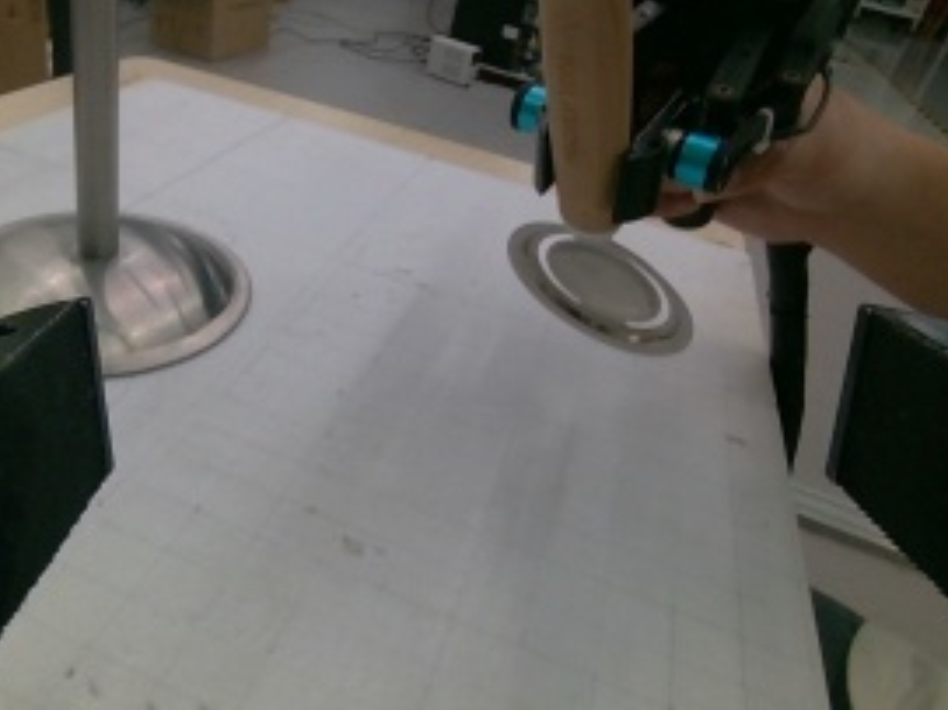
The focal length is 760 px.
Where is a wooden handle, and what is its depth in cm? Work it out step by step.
Position in the image: (575, 5)
Opposite edges: (543, 50), (631, 50)
Size in the image = 631 − 543 = 88 px
Real size ≈ 2.0 cm
Depth = focal length × real size / size in the image = 760 × 2.0 / 88 = 17.3 cm
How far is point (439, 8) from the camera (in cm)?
400.5
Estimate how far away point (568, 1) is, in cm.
17.1
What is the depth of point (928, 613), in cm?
113.9
